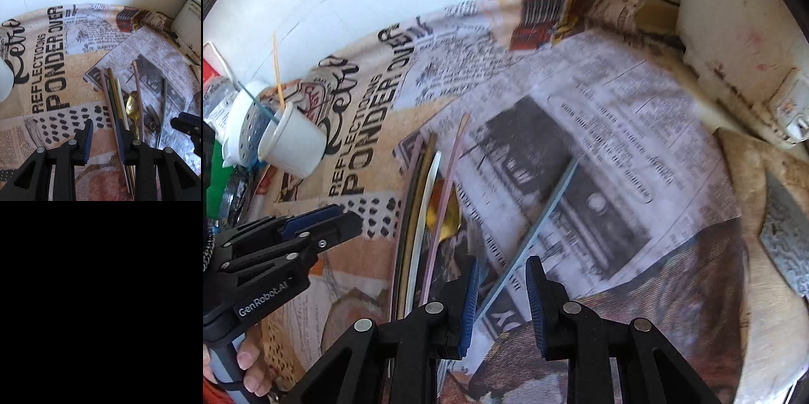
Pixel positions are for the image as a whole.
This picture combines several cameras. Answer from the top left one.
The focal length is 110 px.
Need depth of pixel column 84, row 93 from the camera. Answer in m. approximately 0.181 m
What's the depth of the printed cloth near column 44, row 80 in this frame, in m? approximately 0.178 m
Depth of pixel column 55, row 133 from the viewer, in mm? approximately 154 mm
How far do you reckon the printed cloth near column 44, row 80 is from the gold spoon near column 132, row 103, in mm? approximately 167 mm
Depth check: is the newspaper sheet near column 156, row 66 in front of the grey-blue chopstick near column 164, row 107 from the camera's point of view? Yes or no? no
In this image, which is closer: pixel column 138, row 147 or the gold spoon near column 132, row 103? pixel column 138, row 147
